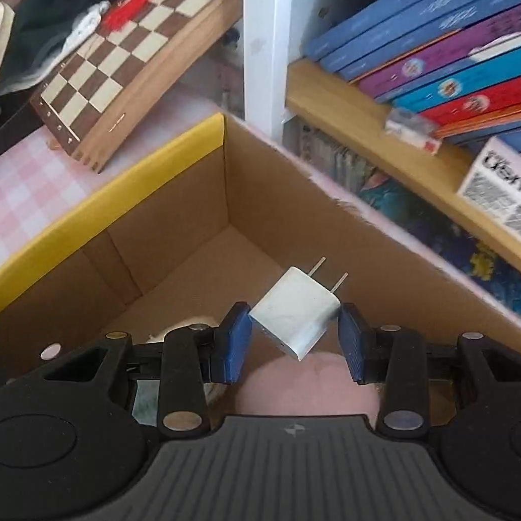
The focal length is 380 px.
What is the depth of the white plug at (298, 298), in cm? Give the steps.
Real size ≈ 2.5 cm
Opposite edges: (278, 281), (328, 323)
Size in pixels = √((328 − 278)² + (323 − 281)²) = 65 px
Depth = focal length × real size / size in pixels = 380 × 2.5 / 65 = 14.6 cm
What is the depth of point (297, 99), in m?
0.36
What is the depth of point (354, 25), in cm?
33.4
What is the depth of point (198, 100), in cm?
41.4
